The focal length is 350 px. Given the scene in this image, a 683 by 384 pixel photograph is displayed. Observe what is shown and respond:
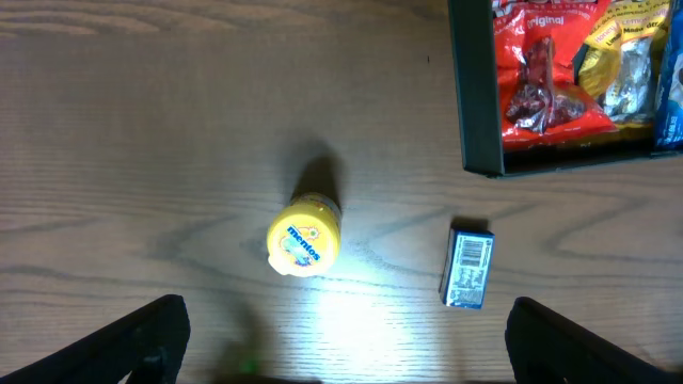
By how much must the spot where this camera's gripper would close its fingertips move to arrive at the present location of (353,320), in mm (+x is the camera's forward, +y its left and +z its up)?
(273, -11, -103)

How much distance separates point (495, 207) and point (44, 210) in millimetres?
461

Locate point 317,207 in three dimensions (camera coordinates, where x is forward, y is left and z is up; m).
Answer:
(0.267, 0.021, -0.012)

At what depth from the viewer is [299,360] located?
0.375m

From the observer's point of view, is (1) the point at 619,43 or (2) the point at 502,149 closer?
(2) the point at 502,149

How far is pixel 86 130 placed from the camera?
1.116 ft

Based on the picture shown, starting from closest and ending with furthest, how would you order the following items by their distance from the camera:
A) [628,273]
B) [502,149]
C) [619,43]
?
[502,149], [619,43], [628,273]

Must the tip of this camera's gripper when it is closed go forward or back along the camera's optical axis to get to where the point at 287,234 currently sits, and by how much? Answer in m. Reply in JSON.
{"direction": "forward", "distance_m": 0.163}

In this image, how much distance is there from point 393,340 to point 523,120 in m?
0.254

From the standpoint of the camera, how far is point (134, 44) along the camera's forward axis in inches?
12.91

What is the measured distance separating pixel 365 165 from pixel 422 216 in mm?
77

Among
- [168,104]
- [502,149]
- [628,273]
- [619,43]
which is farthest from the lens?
[628,273]

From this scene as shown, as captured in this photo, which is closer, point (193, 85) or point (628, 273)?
point (193, 85)

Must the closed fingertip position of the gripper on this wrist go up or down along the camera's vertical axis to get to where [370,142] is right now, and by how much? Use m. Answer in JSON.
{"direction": "up", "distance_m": 0.082}

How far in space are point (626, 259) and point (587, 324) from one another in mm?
80

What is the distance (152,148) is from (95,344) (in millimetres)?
319

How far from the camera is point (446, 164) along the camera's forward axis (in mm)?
343

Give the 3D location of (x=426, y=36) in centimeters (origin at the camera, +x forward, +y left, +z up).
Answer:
(32.5, -7.7, 14.6)

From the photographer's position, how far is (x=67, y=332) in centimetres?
37.3

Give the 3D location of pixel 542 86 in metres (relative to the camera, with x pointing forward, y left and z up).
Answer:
(0.284, -0.163, 0.087)

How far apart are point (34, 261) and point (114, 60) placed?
0.228 m

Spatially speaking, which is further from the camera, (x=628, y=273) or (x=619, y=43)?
(x=628, y=273)

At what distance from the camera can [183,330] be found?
9.6cm

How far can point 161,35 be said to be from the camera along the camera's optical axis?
0.327 meters

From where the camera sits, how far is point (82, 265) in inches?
14.22

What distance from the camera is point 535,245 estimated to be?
354mm

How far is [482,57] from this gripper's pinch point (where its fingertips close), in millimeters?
247
